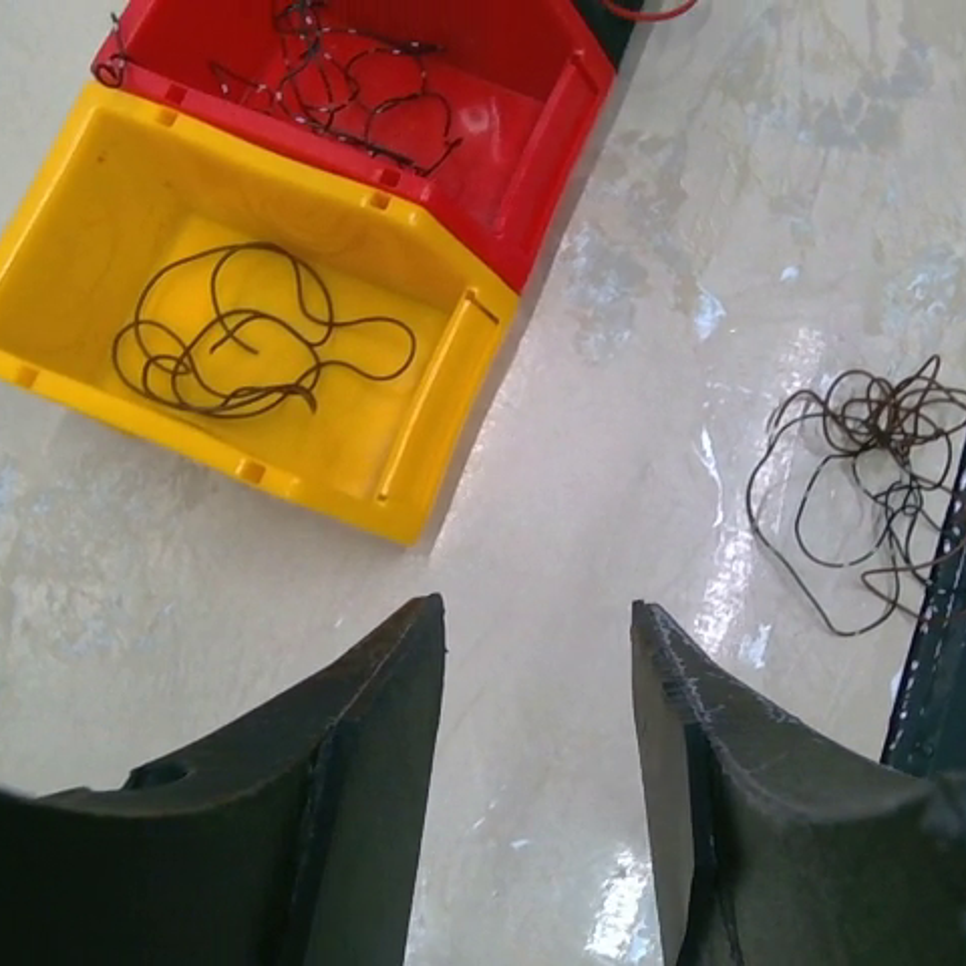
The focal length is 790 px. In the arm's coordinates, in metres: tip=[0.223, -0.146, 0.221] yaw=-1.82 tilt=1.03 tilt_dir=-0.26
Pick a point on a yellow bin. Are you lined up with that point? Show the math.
Yellow bin: at (143, 190)
Going straight down, the gripper lands at: (544, 629)
Gap right in the image ≈ -0.173 m
Gap up in the image ≈ 0.184 m
Image right, in the arm's axes = (cos(yaw), sin(yaw)) = (cos(-1.82), sin(-1.82)) = (-0.247, -0.969)
Image up, in the arm's axes = (-sin(yaw), cos(yaw)) = (0.969, -0.247)
Move = gap right × image right + gap up × image up = -0.173 × (-0.247, -0.969) + 0.184 × (0.969, -0.247) = (0.221, 0.122) m
Goal = tip + move = (0.223, -0.146) + (0.221, 0.122) = (0.444, -0.024) m
Distance to move = √(0.221² + 0.122²) = 0.252 m
Lined up (within 0.02 m)? 0.252 ≥ 0.02, so no
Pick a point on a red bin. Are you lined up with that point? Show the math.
Red bin: at (459, 105)
Going straight down, the gripper lands at: (544, 629)
Gap right in the image ≈ -0.044 m
Gap up in the image ≈ 0.255 m
Image right, in the arm's axes = (cos(yaw), sin(yaw)) = (cos(-1.82), sin(-1.82)) = (-0.247, -0.969)
Image up, in the arm's axes = (-sin(yaw), cos(yaw)) = (0.969, -0.247)
Move = gap right × image right + gap up × image up = -0.044 × (-0.247, -0.969) + 0.255 × (0.969, -0.247) = (0.258, -0.020) m
Goal = tip + move = (0.223, -0.146) + (0.258, -0.020) = (0.481, -0.166) m
Distance to move = √(0.258² + (-0.020)²) = 0.259 m
Lined up (within 0.02 m)? 0.259 ≥ 0.02, so no
